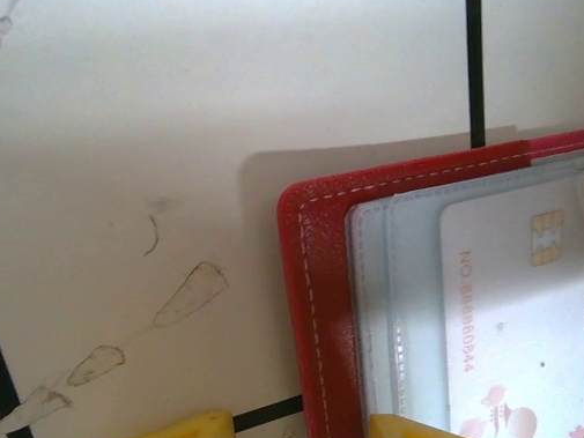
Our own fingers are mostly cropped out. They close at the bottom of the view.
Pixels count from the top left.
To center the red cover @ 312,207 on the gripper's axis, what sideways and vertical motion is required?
right 0.2 cm / up 4.6 cm
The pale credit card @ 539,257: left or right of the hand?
right
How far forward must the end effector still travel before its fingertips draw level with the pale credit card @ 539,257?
about 2.1 cm
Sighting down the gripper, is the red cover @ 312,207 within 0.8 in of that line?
nope
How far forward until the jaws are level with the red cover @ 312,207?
about 0.8 cm
